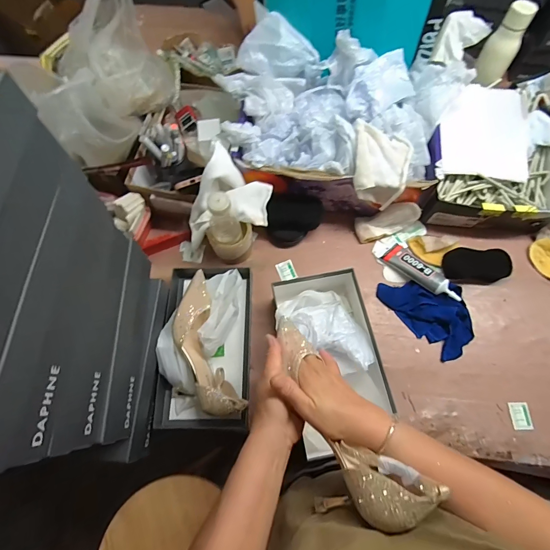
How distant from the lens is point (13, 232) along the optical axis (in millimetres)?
280

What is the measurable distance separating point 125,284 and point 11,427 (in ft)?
0.82

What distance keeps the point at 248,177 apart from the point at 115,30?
370mm

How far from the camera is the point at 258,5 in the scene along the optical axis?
0.65 meters

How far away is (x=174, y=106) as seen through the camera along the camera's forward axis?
0.81m

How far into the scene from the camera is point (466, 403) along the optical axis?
0.60m

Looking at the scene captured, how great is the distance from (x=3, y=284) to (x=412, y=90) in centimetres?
75.2

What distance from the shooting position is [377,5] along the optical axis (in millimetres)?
612

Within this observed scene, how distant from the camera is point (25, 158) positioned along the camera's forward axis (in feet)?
0.94

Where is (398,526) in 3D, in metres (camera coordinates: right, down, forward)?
(0.111, 0.225, 0.294)

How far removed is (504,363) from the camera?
627 mm

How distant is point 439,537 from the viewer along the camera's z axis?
27.6cm

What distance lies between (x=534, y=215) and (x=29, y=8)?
7.665 feet

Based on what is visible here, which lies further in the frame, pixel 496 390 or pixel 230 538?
pixel 496 390

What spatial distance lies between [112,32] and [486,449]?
3.361 feet

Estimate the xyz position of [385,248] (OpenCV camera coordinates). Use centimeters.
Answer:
(24.2, -5.8, 71.7)

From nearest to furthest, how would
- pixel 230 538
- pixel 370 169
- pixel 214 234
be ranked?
pixel 230 538 → pixel 370 169 → pixel 214 234

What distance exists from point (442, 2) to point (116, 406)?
0.87 metres

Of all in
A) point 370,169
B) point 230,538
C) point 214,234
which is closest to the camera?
point 230,538

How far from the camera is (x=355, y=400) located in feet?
1.19

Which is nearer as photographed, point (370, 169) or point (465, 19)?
point (370, 169)

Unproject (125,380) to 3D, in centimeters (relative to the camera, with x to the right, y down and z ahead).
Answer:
(-22.6, 16.0, 49.7)

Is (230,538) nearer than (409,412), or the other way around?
(230,538)
